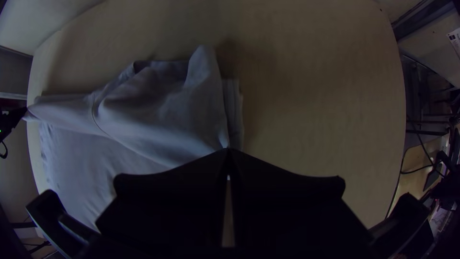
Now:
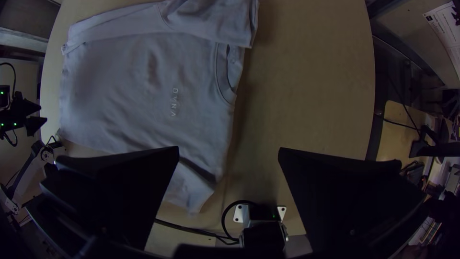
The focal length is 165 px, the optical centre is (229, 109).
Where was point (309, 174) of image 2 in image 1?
on the gripper
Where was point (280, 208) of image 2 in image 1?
out of view
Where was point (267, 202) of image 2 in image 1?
out of view
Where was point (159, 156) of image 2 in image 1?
on the gripper
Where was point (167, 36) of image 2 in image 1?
[118, 156]
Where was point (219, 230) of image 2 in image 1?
out of view
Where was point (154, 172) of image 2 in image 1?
on the gripper
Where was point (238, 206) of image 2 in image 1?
out of view
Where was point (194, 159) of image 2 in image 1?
out of view
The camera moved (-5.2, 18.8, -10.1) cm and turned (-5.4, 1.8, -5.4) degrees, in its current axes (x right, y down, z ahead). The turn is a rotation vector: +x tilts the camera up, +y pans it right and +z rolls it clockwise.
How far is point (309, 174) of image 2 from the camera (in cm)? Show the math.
In image 1: it moves with the camera, so can't triangulate
Depth ≈ 6.9 cm
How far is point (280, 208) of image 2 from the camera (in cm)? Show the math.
In image 1: out of view, so can't triangulate
Depth ≈ 31.2 cm
